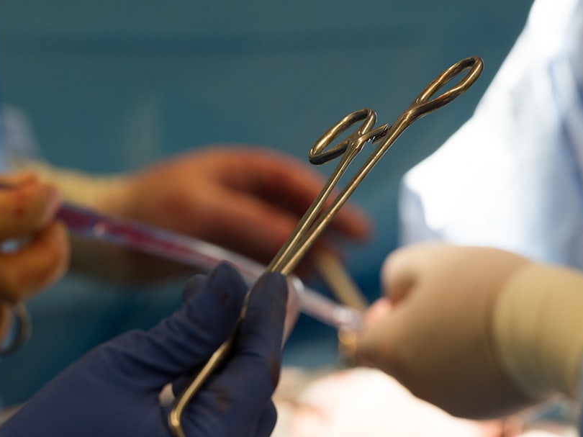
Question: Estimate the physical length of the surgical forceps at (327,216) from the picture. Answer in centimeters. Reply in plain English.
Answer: Roughly 21.0 centimetres at its longest.

